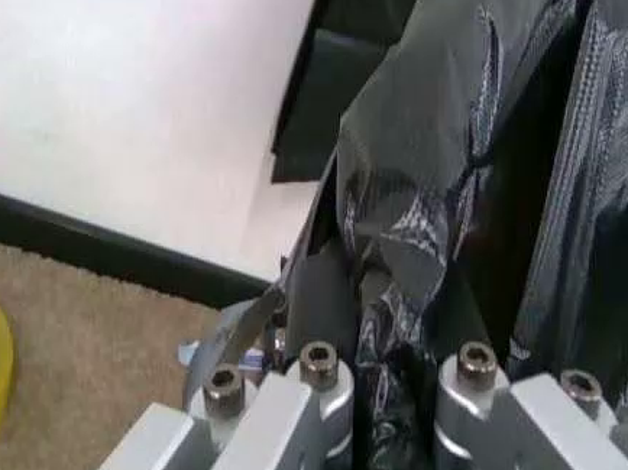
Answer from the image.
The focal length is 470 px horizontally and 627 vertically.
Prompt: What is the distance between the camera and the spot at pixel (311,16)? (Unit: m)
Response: About 0.373 meters

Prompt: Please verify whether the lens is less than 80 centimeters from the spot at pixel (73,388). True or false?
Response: True

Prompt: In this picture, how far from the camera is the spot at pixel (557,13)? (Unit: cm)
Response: About 13.1 centimeters

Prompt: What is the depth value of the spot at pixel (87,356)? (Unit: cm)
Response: About 48.1 centimeters

